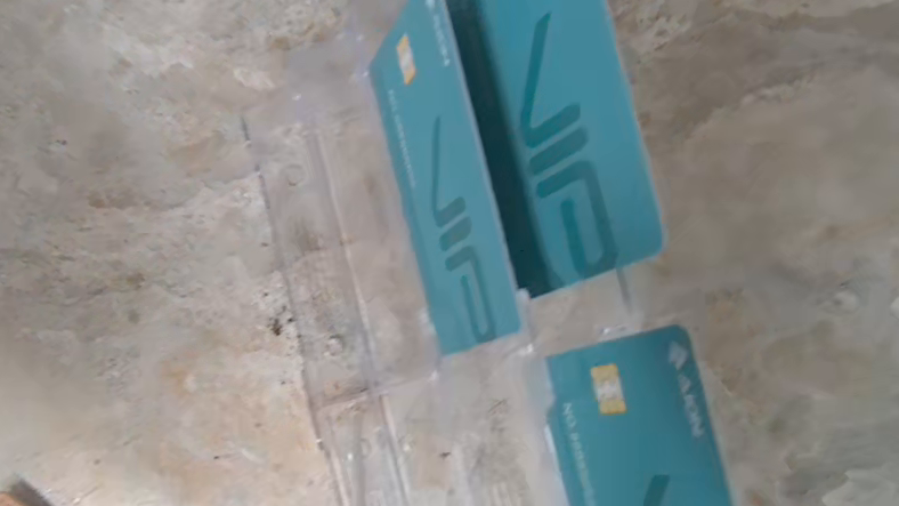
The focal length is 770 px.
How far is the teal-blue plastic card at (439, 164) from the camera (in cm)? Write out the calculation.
Real size ≈ 8.7 cm
Opposite edges: (401, 13), (484, 340)
Apparent size = √((484 − 401)² + (340 − 13)²) = 337 px
Depth = focal length × real size / apparent size = 770 × 8.7 / 337 = 19.9 cm
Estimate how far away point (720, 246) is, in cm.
25.8
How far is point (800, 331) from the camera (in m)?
0.253
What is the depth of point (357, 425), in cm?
28.8
